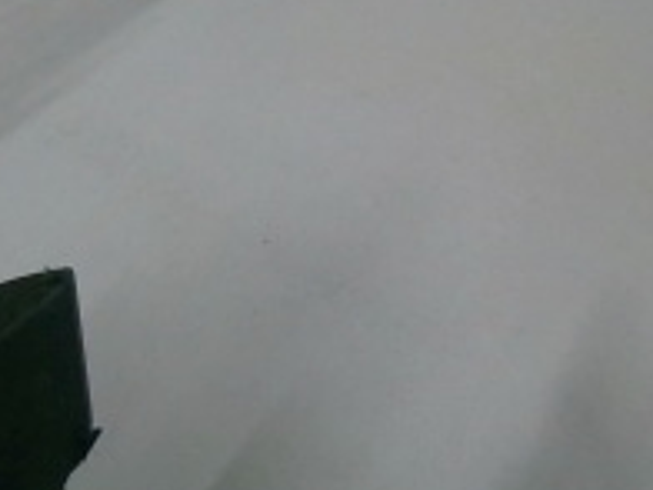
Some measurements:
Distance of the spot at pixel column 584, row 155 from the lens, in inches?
around 6.9 in
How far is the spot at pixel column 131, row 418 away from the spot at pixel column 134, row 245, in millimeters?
around 38 mm
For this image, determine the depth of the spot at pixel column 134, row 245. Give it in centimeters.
around 15.3 cm
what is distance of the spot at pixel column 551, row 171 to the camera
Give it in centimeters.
around 17.1 cm
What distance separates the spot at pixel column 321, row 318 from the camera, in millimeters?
around 145 mm
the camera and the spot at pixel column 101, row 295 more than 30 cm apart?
no
